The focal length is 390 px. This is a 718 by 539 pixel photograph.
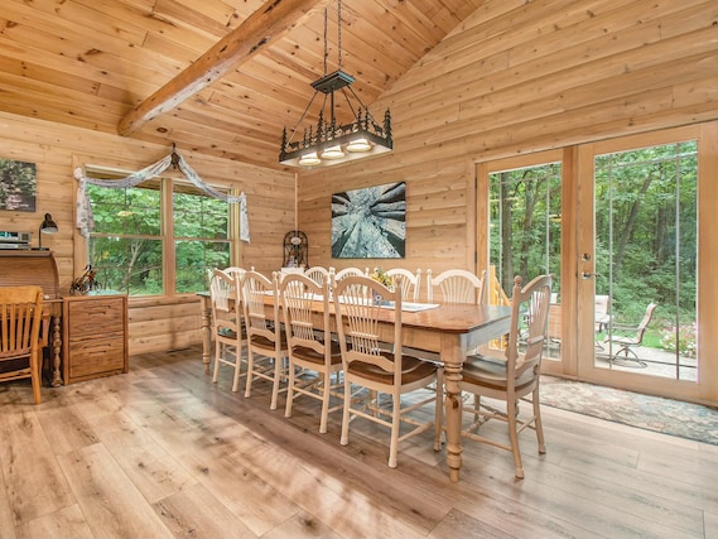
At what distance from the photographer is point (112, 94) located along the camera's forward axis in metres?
3.85

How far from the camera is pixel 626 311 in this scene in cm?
346

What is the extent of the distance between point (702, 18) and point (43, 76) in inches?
215

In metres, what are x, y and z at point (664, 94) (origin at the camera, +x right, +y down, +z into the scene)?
(2.42, -1.39, 3.21)

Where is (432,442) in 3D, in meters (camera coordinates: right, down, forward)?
(0.45, 1.07, 2.45)

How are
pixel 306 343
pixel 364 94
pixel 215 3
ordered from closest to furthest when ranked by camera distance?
1. pixel 306 343
2. pixel 215 3
3. pixel 364 94

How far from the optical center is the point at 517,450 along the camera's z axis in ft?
6.78

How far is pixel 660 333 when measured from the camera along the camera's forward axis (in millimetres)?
3311

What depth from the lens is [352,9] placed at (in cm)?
382

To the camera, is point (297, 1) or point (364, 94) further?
point (364, 94)

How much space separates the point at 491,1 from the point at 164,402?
492cm

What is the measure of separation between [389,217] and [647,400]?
10.2 ft

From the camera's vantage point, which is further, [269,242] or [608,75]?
[269,242]

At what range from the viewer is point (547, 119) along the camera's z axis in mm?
3774

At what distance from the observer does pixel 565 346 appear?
375cm

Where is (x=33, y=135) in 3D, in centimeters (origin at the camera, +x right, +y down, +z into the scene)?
(-323, -133, 374)

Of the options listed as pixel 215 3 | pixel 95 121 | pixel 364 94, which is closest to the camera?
pixel 215 3

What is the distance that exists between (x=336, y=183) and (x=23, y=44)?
358cm

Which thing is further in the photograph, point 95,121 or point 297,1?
point 95,121

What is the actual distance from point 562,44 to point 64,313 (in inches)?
202

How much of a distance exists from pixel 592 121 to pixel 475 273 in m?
1.73

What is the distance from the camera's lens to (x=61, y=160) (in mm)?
3921

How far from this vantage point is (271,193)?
5899mm
